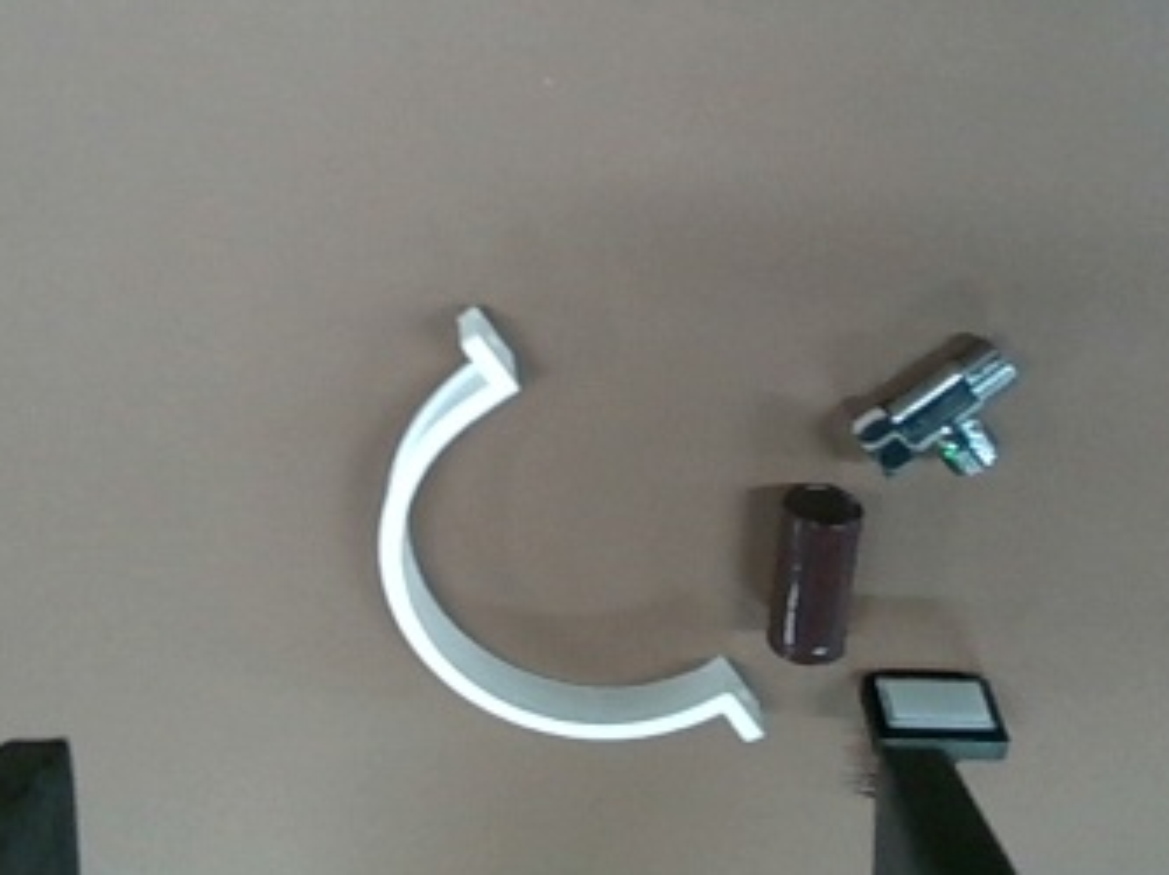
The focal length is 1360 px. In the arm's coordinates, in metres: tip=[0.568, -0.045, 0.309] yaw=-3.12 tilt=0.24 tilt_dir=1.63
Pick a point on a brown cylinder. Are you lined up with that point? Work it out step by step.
Brown cylinder: at (817, 572)
Where the gripper would land: (518, 194)
Offset right in the picture: about 0.103 m
Offset up in the picture: about -0.137 m
Picture right, in the arm's axes = (cos(yaw), sin(yaw)) = (cos(-3.12), sin(-3.12)) = (-1.000, -0.022)
Picture up, in the arm's axes = (-sin(yaw), cos(yaw)) = (0.022, -1.000)
Move = offset right * picture right + offset up * picture up = 0.103 * (-1.000, -0.022) + (-0.137) * (0.022, -1.000) = (-0.106, 0.135) m
Target = tip + move = (0.568, -0.045) + (-0.106, 0.135) = (0.462, 0.090) m
Length of the move = sqrt((-0.106)^2 + 0.135^2) = 0.172 m
Lined up (within 0.02 m)? 0.172 >= 0.02, so no
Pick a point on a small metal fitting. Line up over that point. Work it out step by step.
Small metal fitting: at (939, 407)
Where the gripper would land: (518, 194)
Offset right in the picture: about 0.144 m
Offset up in the picture: about -0.076 m
Picture right, in the arm's axes = (cos(yaw), sin(yaw)) = (cos(-3.12), sin(-3.12)) = (-1.000, -0.022)
Picture up, in the arm's axes = (-sin(yaw), cos(yaw)) = (0.022, -1.000)
Move = offset right * picture right + offset up * picture up = 0.144 * (-1.000, -0.022) + (-0.076) * (0.022, -1.000) = (-0.146, 0.073) m
Target = tip + move = (0.568, -0.045) + (-0.146, 0.073) = (0.422, 0.028) m
Length of the move = sqrt((-0.146)^2 + 0.073^2) = 0.163 m
Lined up to begin with (within 0.02 m)? 0.163 >= 0.02, so no
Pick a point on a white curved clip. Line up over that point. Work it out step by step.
White curved clip: at (449, 649)
Where the gripper would land: (518, 194)
Offset right in the picture: about -0.031 m
Offset up in the picture: about -0.171 m
Picture right, in the arm's axes = (cos(yaw), sin(yaw)) = (cos(-3.12), sin(-3.12)) = (-1.000, -0.022)
Picture up, in the arm's axes = (-sin(yaw), cos(yaw)) = (0.022, -1.000)
Move = offset right * picture right + offset up * picture up = -0.031 * (-1.000, -0.022) + (-0.171) * (0.022, -1.000) = (0.027, 0.172) m
Target = tip + move = (0.568, -0.045) + (0.027, 0.172) = (0.595, 0.127) m
Length of the move = sqrt(0.027^2 + 0.172^2) = 0.174 m
Lined up to begin with (within 0.02 m)? 0.174 >= 0.02, so no
